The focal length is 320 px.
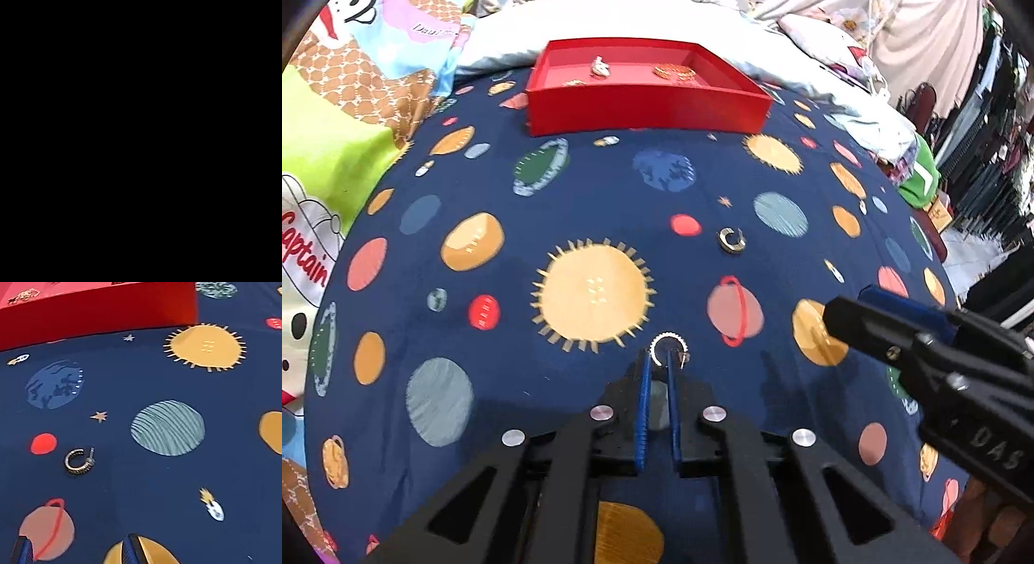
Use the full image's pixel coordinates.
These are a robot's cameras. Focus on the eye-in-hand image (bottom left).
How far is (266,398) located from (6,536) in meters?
0.203

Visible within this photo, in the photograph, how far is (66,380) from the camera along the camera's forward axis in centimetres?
25.4

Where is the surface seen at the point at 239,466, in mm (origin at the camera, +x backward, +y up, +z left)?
(-191, -25, -62)

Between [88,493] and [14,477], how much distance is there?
54 millimetres

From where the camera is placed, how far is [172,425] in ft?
0.712

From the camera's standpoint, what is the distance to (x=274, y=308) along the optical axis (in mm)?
309

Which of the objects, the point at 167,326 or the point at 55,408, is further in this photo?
the point at 167,326

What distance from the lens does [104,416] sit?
0.746 feet

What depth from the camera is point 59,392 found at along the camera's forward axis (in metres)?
0.247

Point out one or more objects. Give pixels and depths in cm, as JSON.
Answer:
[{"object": "red tray", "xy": [75, 320], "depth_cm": 28.0}, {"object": "planet-print sheet", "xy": [256, 482], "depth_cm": 18.3}]

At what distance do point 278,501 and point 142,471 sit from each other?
8.6 centimetres

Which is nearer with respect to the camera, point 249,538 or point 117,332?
point 249,538

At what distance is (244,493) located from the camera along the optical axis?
0.588 ft

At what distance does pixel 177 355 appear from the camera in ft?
0.863

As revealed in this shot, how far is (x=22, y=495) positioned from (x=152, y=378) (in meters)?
0.131

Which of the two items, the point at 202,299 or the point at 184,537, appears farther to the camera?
the point at 202,299

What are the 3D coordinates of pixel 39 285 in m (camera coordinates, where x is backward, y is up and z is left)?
(-0.401, 0.195, 0.130)

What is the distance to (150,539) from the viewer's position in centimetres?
16.6
